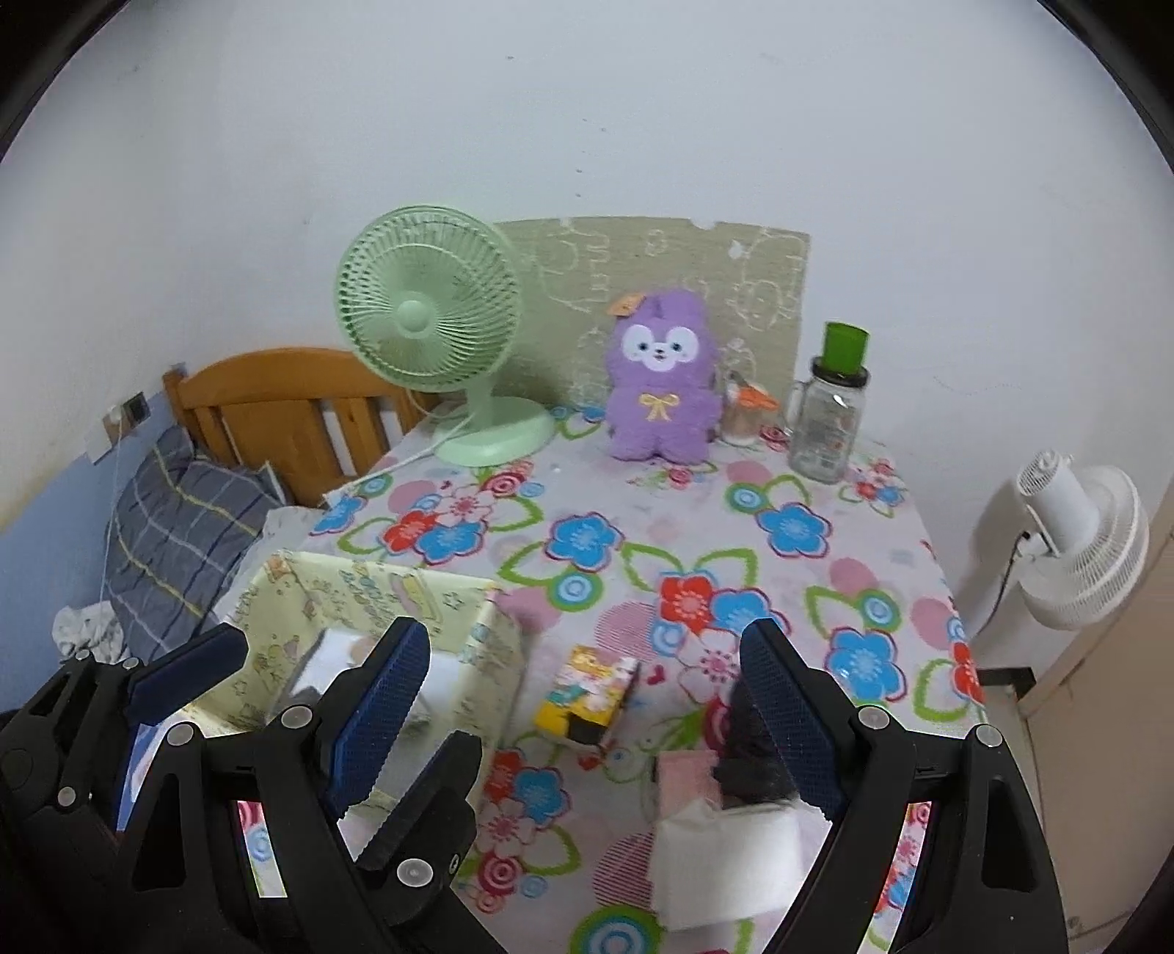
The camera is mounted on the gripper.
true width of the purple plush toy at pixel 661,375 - 134 mm
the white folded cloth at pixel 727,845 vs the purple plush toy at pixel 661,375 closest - the white folded cloth
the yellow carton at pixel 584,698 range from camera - 289 mm
